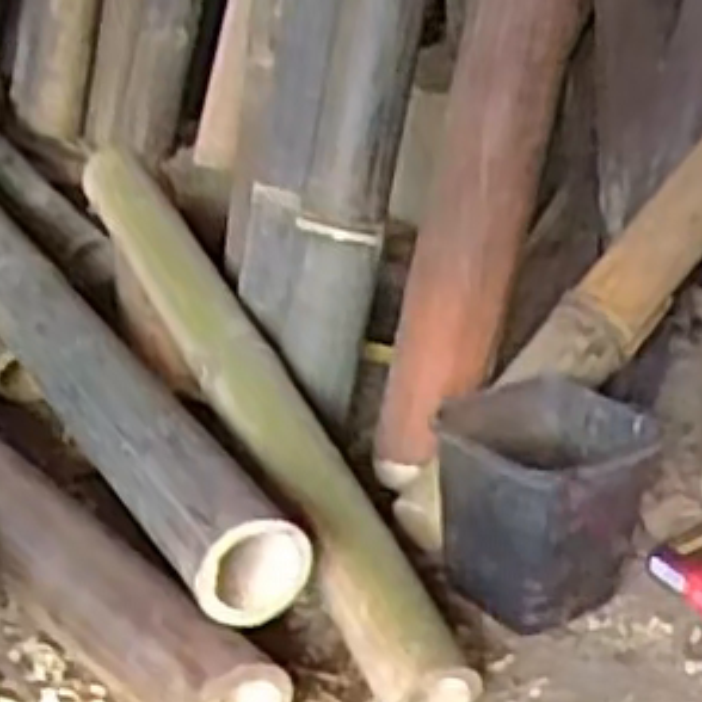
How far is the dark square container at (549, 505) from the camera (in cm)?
90.2
